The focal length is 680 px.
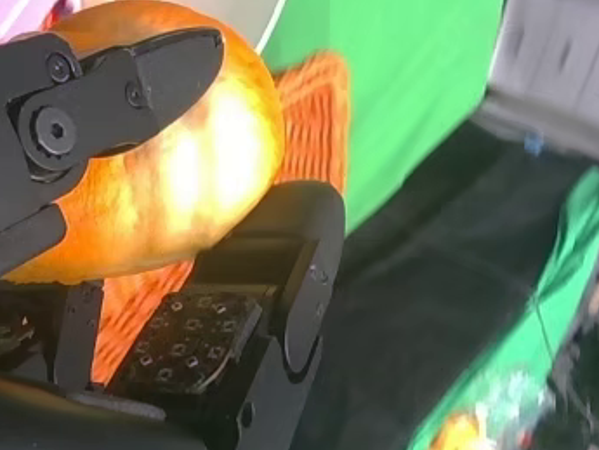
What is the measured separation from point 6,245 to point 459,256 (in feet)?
3.668

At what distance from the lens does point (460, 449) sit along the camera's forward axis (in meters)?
1.036

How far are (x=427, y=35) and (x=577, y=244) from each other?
0.695m

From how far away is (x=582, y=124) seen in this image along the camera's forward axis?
7.588ft

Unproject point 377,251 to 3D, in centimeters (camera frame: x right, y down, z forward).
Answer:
(12.9, 4.7, 116.7)

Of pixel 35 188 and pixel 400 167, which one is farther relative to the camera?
pixel 400 167

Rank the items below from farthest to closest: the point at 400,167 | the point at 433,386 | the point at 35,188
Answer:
the point at 433,386 > the point at 400,167 > the point at 35,188

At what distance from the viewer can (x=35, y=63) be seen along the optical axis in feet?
0.331

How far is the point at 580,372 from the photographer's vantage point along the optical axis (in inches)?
171.09

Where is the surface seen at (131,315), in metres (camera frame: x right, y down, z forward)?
(-0.114, 0.061, 0.443)

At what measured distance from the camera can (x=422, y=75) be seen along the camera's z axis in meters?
0.674

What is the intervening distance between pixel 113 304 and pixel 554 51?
2.134 meters

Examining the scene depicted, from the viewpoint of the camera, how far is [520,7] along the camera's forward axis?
7.433ft

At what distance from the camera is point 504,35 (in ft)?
7.650

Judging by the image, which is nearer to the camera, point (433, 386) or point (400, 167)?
point (400, 167)

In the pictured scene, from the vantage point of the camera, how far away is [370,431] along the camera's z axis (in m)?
0.939

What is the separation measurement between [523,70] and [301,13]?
2.017m

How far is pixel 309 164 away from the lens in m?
0.457

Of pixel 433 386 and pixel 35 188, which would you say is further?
pixel 433 386

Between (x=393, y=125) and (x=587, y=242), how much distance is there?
707mm

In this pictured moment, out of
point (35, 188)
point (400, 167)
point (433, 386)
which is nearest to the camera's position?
point (35, 188)

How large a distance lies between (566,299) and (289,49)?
95.3 cm

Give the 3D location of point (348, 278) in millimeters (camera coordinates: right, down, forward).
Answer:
(77, 90, 1123)
